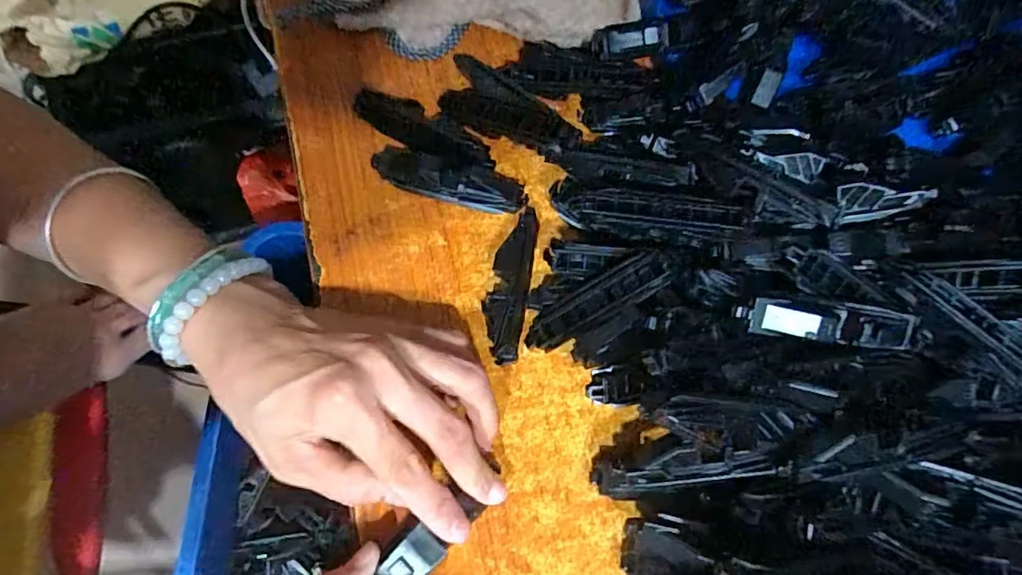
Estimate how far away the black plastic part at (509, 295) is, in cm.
28.4
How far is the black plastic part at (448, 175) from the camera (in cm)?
29.3
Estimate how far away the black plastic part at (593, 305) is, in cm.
26.7
